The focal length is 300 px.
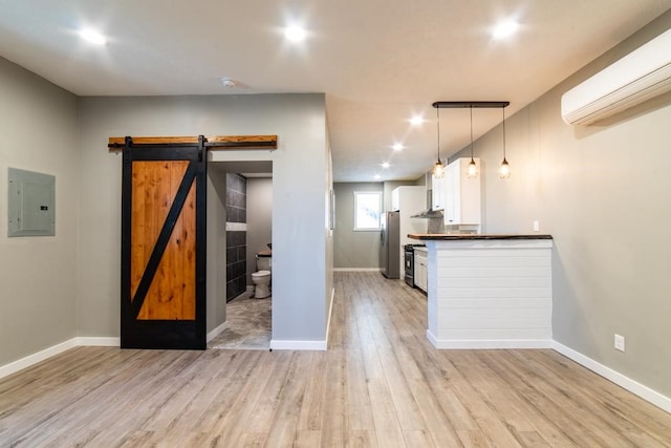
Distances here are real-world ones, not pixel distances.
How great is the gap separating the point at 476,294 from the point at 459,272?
0.29 metres

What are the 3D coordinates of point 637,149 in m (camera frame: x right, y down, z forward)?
(2.29, -0.56, 2.26)

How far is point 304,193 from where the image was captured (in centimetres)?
317

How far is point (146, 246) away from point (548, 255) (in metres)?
4.27

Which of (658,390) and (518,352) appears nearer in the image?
(658,390)

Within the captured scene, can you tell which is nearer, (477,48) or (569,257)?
(477,48)

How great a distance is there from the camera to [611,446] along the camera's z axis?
171cm

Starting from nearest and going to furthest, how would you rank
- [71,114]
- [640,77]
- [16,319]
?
[640,77] → [16,319] → [71,114]

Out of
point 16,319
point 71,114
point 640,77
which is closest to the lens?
point 640,77

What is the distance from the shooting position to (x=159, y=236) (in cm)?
316

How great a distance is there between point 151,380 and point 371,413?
1.85 meters

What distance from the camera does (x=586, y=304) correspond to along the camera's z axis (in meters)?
2.73

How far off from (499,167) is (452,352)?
257 cm

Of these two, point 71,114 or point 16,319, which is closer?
point 16,319

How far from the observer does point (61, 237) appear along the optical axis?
3061 mm

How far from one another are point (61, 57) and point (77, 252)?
192 centimetres

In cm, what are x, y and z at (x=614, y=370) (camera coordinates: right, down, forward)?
(228, 120, 243)

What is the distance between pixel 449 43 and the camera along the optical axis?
234 cm

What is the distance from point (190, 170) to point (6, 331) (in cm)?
205

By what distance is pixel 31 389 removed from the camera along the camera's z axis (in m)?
2.34

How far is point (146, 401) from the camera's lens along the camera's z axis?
2.19 metres

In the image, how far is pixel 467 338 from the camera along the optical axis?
316cm

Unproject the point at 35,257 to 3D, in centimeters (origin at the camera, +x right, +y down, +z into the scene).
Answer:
(-281, 31, 279)
